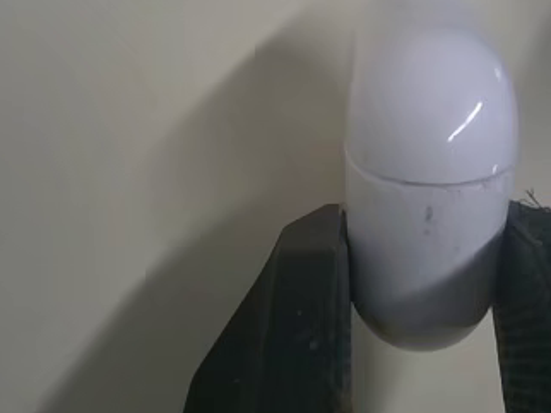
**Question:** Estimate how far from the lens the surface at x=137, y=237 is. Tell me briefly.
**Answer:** That's 0.098 m.

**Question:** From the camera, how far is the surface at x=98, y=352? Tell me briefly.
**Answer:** Depth: 0.091 m.

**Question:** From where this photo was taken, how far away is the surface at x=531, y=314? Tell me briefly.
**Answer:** 0.070 m from the camera.

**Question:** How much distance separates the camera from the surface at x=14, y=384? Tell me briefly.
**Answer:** Roughly 0.086 m from the viewpoint.

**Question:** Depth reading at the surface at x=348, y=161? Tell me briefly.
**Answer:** Maybe 0.081 m.

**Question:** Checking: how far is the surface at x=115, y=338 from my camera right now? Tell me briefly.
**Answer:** 0.092 m or so.

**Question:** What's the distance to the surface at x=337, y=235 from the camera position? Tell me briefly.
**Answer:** Its depth is about 0.083 m.

